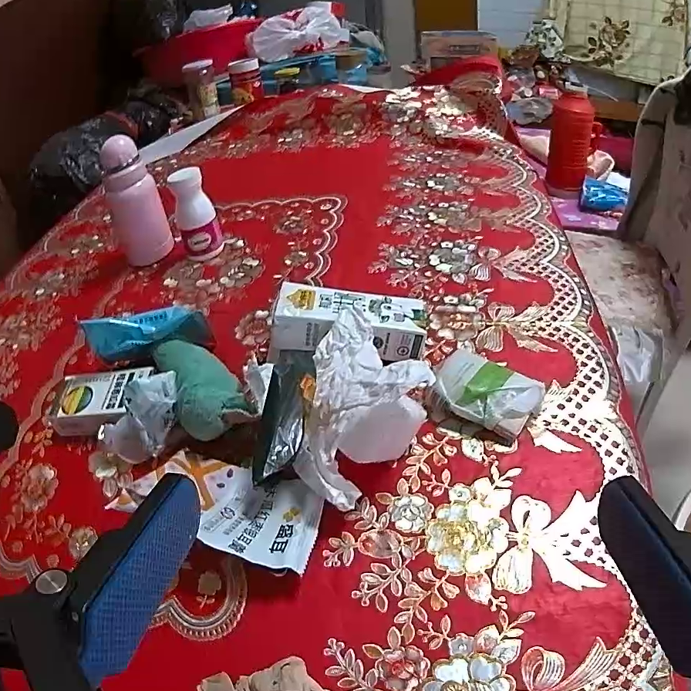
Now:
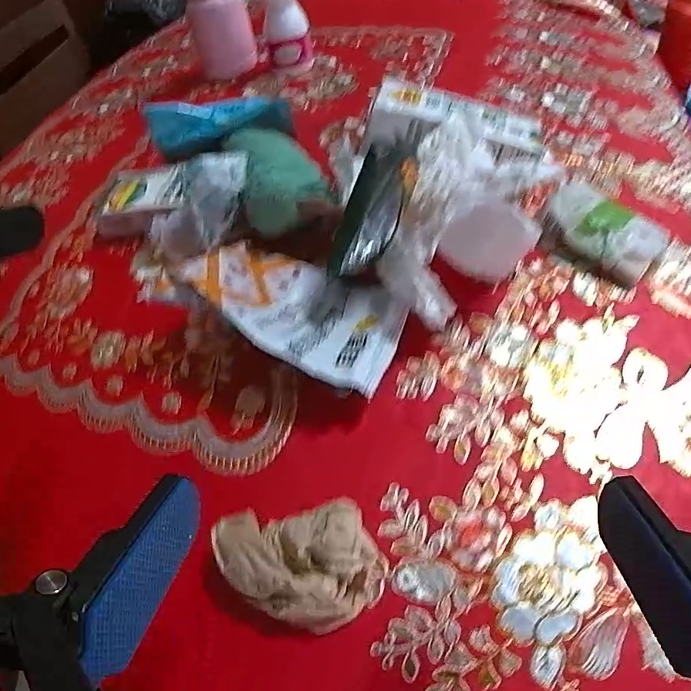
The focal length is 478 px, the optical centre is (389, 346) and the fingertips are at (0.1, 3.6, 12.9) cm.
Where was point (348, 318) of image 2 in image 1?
[276, 509]
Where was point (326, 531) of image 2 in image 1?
[282, 681]
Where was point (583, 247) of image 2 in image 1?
[467, 413]
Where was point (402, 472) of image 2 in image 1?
[336, 628]
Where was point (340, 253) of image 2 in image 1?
[261, 463]
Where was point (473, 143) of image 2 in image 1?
[362, 339]
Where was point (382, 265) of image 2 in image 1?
[297, 466]
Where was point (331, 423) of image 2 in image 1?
[275, 596]
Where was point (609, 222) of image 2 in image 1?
[488, 386]
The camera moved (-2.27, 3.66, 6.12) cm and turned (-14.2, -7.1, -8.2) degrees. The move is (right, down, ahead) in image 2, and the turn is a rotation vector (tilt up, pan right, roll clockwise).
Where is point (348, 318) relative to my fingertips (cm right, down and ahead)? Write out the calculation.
In image 1: (276, 509)
Lens distortion: too large to triangulate
Estimated depth ≈ 25.1 cm
Right of the camera = (x - centre x) · depth / focal length = (348 - 389) · 25.1 / 478 = -2.2 cm
Down from the camera = (y - centre y) · depth / focal length = (318 - 346) · 25.1 / 478 = -1.5 cm
From the fingertips = (right, down, depth) - fingertips = (-2.2, -1.5, 25.1) - (0.1, 3.6, 12.9) = (-2.3, -5.1, 12.2) cm
Between the fingers? no
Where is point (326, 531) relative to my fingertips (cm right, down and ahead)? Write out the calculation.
In image 1: (282, 681)
Lens distortion: too large to triangulate
Estimated depth ≈ 16.3 cm
Right of the camera ≈ -2.3 cm
Down from the camera ≈ 6.7 cm
From the fingertips = (right, down, depth) - fingertips = (-2.3, 6.7, 16.3) - (0.1, 3.6, 12.9) = (-2.4, 3.1, 3.4) cm
Between the fingers? no
